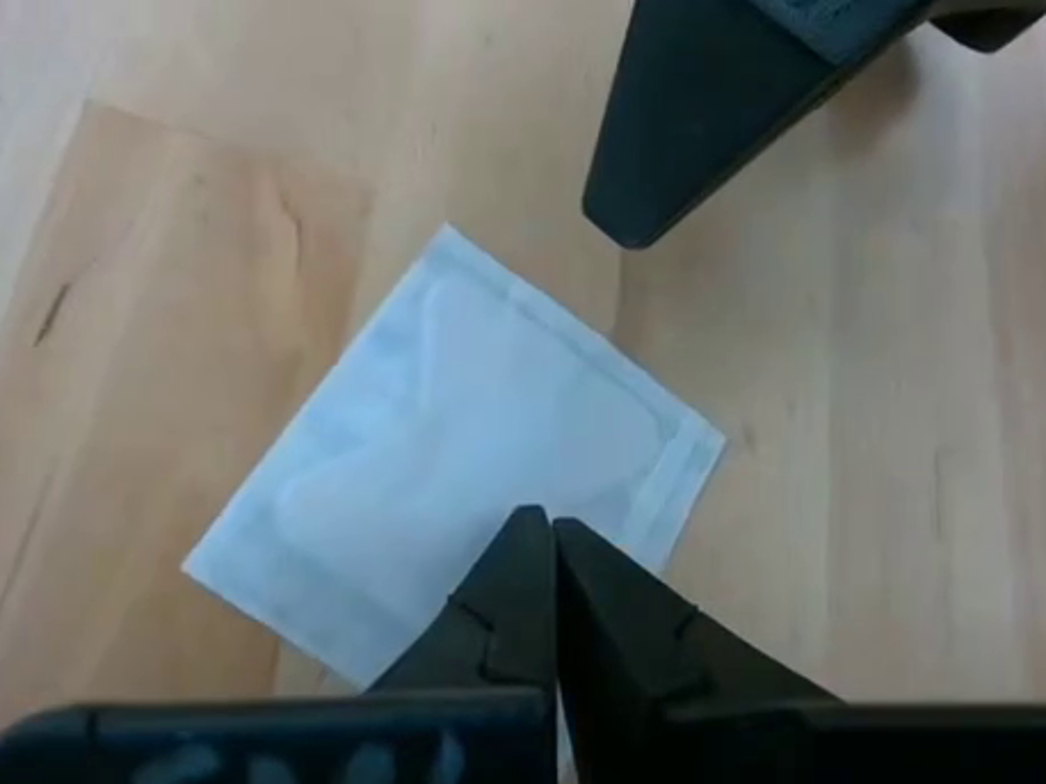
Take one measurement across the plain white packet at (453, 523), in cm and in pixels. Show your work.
Physical size ≈ 6.6 cm
Endpoints: (339, 672), (600, 334)
Apparent size = sqrt((600 - 339)^2 + (672 - 334)^2) = 427 px
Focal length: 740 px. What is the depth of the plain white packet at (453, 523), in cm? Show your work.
Distance from the camera = focal length * physical size / apparent size = 740 * 6.6 / 427 = 11.4 cm
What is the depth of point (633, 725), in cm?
6.6
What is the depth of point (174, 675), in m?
0.092
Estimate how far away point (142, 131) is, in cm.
10.6
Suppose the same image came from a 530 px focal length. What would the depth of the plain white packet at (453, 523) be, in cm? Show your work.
Distance from the camera = focal length * physical size / apparent size = 530 * 6.6 / 427 = 8.2 cm
